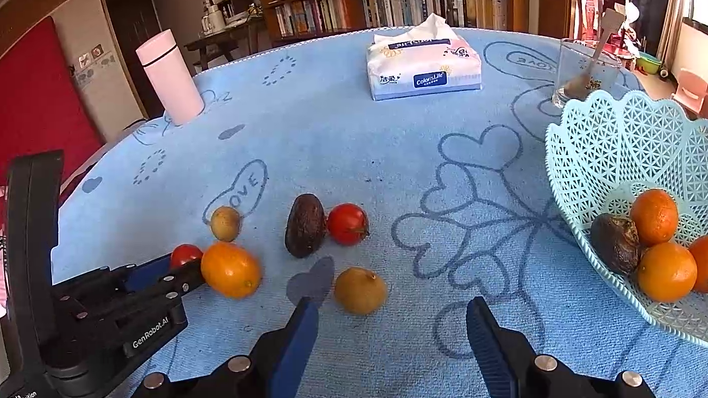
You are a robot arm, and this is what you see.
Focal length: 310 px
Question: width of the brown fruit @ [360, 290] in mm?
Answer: Around 30mm

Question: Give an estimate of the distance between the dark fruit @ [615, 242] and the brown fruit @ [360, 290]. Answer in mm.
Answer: Around 150mm

